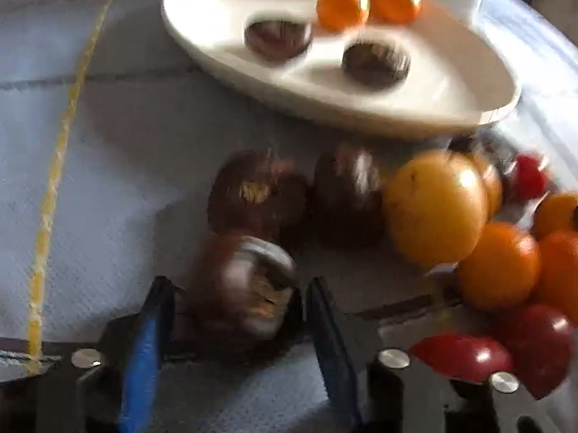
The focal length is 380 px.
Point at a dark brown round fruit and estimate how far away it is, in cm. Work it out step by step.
Location: (260, 192)
Edges: (212, 187), (305, 200)
Apparent size = √((305 - 212)² + (200 - 187)²) = 94 px
Actual size ≈ 3.6 cm
Depth = focal length × actual size / apparent size = 380 × 3.6 / 94 = 14.6 cm
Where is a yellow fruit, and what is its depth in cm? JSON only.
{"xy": [435, 206], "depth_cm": 11.9}
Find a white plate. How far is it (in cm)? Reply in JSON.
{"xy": [459, 86], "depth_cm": 23.9}
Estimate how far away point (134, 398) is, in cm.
7.1
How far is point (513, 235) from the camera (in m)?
0.122
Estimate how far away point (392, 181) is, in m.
0.136
